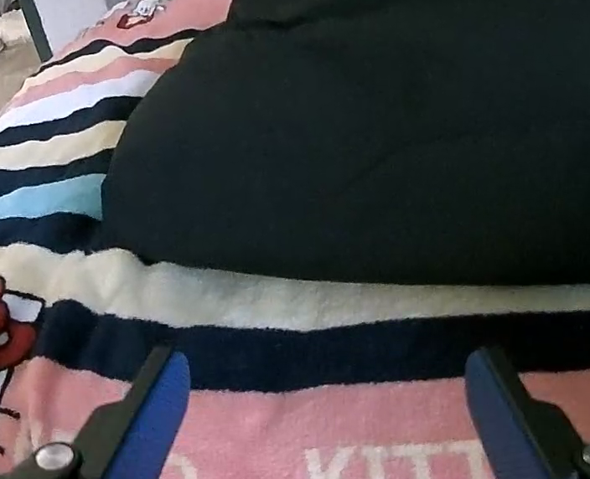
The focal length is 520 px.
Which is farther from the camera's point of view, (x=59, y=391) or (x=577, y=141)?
(x=59, y=391)

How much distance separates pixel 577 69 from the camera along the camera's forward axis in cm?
20.6

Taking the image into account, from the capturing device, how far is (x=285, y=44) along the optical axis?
270 millimetres

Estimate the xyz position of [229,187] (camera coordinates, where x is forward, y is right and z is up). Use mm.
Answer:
(229, -30, 23)

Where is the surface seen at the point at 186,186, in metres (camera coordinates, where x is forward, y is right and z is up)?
(0.231, -0.050, 0.024)

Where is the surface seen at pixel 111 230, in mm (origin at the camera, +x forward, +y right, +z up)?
(238, -89, 4)

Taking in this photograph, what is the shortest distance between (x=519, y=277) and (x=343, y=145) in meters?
0.102

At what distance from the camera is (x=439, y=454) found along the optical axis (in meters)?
0.183

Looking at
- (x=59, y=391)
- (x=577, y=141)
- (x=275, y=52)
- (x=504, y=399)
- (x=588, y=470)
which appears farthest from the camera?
(x=275, y=52)

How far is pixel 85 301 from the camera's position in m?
0.279

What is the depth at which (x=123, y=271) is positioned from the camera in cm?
29.4

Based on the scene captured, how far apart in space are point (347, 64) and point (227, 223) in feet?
0.323

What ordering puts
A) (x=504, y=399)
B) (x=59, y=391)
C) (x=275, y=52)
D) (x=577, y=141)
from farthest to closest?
(x=275, y=52) → (x=59, y=391) → (x=577, y=141) → (x=504, y=399)

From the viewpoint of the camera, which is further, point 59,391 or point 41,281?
point 41,281

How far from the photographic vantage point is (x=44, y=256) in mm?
316

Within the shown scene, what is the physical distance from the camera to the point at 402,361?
222 millimetres

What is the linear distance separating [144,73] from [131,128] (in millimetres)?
292

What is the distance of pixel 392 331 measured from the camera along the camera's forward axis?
236 millimetres

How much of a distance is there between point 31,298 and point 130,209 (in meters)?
0.113

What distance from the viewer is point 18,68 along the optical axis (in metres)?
2.056

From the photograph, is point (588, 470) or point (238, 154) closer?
point (588, 470)

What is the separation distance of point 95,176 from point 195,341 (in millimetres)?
203

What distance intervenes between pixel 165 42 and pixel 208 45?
0.320 m
